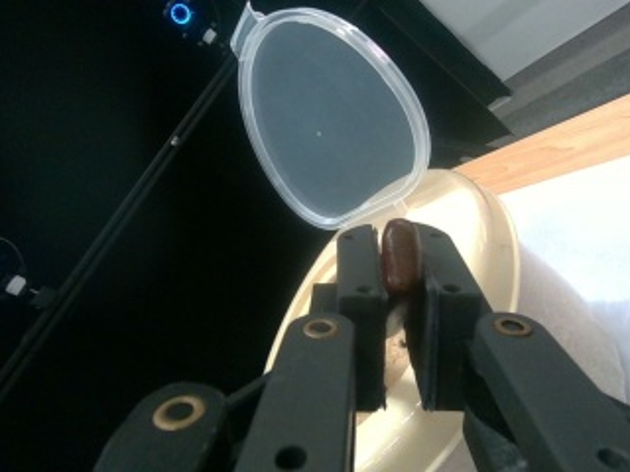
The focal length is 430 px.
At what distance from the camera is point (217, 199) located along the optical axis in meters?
1.295

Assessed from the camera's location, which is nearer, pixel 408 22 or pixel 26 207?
pixel 26 207

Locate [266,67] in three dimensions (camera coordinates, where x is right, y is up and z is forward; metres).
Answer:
(-0.029, 0.103, 0.265)

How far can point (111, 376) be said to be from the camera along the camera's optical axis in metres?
1.110

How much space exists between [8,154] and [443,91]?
131.0 cm

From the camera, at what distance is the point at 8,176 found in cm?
108.2

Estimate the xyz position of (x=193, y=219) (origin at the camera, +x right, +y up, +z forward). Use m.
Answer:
(-0.343, 0.048, 1.256)

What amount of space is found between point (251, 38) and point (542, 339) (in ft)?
0.792

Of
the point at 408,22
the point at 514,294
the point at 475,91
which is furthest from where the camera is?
the point at 475,91

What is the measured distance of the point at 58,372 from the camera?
1.065 metres

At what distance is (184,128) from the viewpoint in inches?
50.62

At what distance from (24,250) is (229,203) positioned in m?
0.514

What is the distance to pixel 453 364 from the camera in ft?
0.261

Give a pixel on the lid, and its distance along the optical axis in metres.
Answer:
(333, 113), 0.245 metres

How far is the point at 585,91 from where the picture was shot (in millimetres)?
1442

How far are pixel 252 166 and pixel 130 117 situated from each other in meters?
0.361

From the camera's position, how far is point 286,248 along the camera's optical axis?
1.370m

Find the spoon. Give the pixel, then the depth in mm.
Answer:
(400, 256), 94 mm

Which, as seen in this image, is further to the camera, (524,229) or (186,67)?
(186,67)
